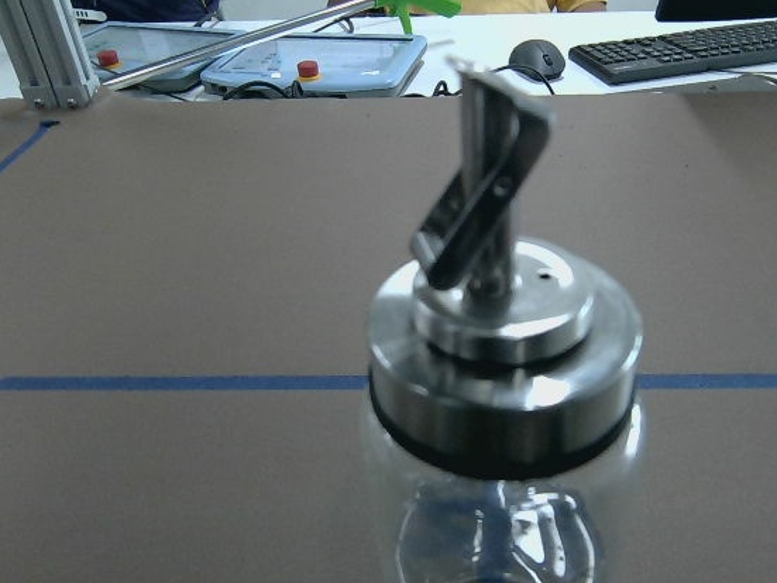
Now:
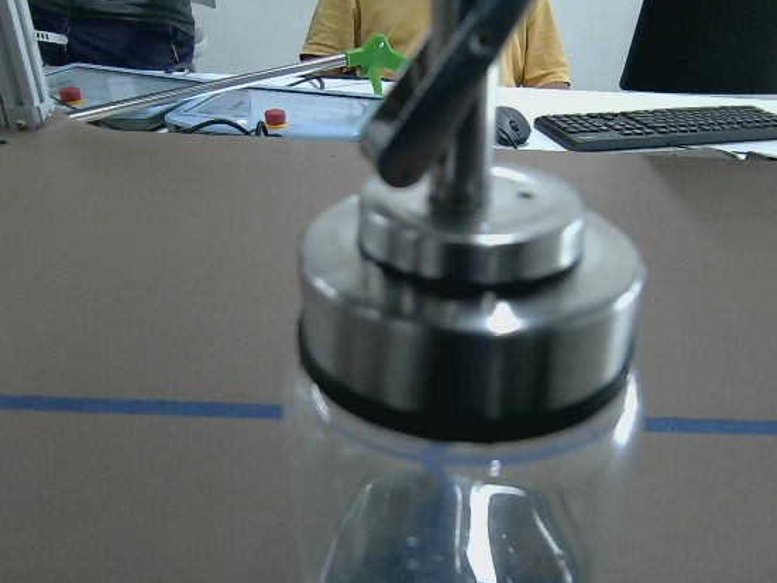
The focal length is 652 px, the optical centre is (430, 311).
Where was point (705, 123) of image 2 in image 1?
[749, 42]
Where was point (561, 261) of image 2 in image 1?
[577, 336]
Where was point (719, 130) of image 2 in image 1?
[763, 49]
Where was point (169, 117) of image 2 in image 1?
[205, 75]
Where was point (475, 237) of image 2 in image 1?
[505, 331]
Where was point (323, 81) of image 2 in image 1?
[352, 21]
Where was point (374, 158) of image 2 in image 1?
[425, 268]
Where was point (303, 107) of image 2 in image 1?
[334, 55]
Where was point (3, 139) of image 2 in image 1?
[56, 119]
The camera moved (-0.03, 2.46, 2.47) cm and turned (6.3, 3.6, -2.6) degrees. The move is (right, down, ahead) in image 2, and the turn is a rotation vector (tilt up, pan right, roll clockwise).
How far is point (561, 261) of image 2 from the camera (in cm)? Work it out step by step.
Match in image 1: (577, 336)
Lens distortion: small
Without the rotation = (577, 336) rotated by (-6.3, -3.6, 2.6) degrees = (533, 413)
Shift in y = 413 − 261 = 152 px
Pixels from centre = 413 − 311 = 102 px
Depth = (focal length × move down − pixels from centre × move ahead) / shift = (652 × 2.46 − 102 × 2.47) / 152 = (1603.92 − 251.94) / 152 = 1351.98 / 152 = 8.9 cm
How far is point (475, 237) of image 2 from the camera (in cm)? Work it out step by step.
Match in image 1: (505, 331)
Lens distortion: small
Without the rotation = (505, 331) rotated by (-6.3, -3.6, 2.6) degrees = (462, 405)
Shift in y = 405 − 237 = 168 px
Pixels from centre = 405 − 311 = 94 px
Depth = (focal length × move down − pixels from centre × move ahead) / shift = (652 × 2.46 − 94 × 2.47) / 168 = (1603.92 − 232.18) / 168 = 1371.74 / 168 = 8.2 cm
